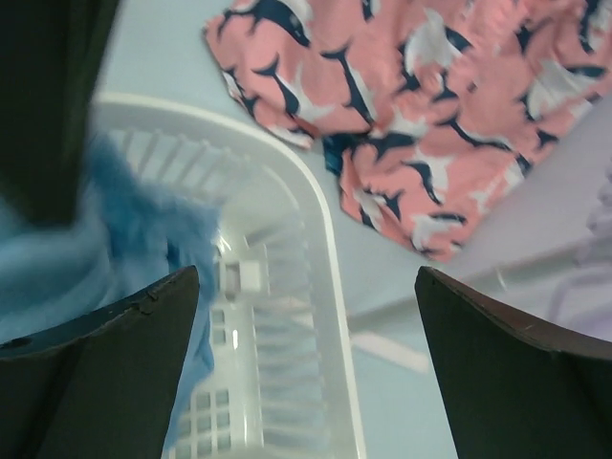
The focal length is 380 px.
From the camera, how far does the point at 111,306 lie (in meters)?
0.101

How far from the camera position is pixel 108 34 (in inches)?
3.32

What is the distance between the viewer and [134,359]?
0.095 meters

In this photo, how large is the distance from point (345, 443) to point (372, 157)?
15.89 inches

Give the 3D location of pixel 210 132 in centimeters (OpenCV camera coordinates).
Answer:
(-9.0, -9.1, 34.0)

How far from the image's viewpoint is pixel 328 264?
0.362 meters

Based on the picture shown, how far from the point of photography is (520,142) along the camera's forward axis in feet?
1.961

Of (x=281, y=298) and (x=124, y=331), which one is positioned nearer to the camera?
(x=124, y=331)

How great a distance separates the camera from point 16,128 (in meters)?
0.071

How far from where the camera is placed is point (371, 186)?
0.619 metres

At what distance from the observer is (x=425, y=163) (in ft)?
2.099

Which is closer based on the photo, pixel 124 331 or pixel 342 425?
pixel 124 331

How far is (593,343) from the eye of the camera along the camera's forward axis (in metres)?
0.074

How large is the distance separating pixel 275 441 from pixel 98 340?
1.186ft

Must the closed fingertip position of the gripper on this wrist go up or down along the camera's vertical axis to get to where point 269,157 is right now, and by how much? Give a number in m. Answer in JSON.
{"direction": "up", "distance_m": 0.091}

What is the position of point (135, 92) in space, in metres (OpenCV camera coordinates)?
(-0.222, -0.177, 0.471)

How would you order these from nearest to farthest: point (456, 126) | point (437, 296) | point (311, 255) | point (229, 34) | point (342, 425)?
point (437, 296)
point (342, 425)
point (311, 255)
point (229, 34)
point (456, 126)

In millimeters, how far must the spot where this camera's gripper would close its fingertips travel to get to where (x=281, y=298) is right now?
267

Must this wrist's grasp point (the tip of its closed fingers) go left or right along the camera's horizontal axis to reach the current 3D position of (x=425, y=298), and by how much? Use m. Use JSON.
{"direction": "right", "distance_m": 0.044}

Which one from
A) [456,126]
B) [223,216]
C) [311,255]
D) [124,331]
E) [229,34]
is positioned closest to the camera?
[124,331]

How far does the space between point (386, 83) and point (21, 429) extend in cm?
54.3

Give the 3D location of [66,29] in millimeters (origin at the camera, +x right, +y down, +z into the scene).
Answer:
(-51, -43, 78)

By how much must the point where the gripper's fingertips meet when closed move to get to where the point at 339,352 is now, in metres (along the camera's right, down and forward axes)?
(0.028, 0.092, 0.187)

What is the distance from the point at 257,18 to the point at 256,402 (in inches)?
19.36

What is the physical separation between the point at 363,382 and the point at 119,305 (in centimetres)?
49.8

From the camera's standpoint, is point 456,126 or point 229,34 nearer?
point 229,34

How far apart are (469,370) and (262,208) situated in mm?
346
